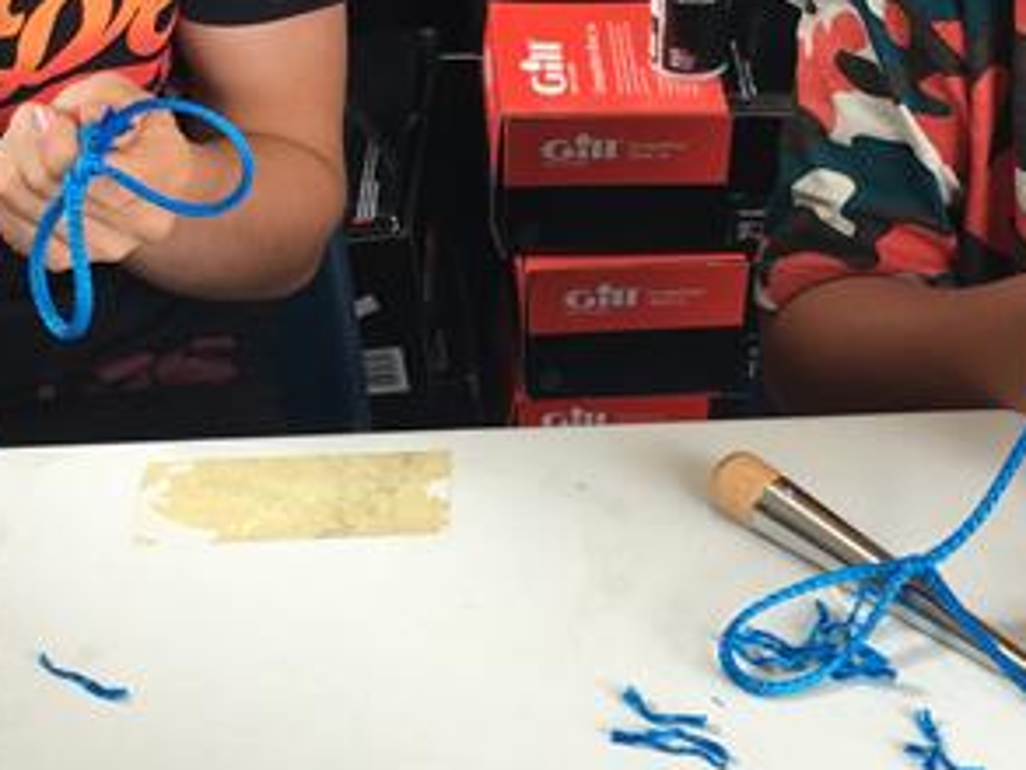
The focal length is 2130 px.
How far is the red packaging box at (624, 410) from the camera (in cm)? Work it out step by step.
Endpoints: (510, 411), (711, 410)
True size ≈ 17.4 cm
Size in pixels = √((711 - 510)² + (411 - 410)²) = 201 px
Depth = focal length · true size / size in pixels = 2130 · 17.4 / 201 = 184.4 cm
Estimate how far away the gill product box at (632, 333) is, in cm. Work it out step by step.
Endpoints: (516, 326), (749, 324)
True size ≈ 19.8 cm
Size in pixels = √((749 - 516)² + (326 - 324)²) = 233 px
Depth = focal length · true size / size in pixels = 2130 · 19.8 / 233 = 181.0 cm
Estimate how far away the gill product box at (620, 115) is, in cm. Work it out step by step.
Endpoints: (485, 127), (735, 127)
True size ≈ 20.7 cm
Size in pixels = 735 - 485 = 250 px
Depth = focal length · true size / size in pixels = 2130 · 20.7 / 250 = 176.4 cm
